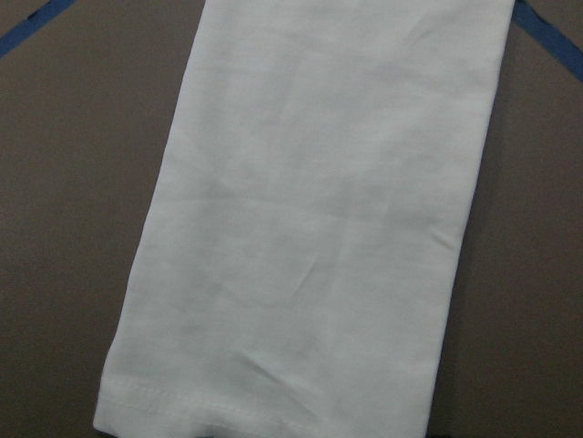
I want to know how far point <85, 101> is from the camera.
~0.192 metres.
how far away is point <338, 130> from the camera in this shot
~0.173 metres.
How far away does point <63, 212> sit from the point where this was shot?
~0.182 metres.
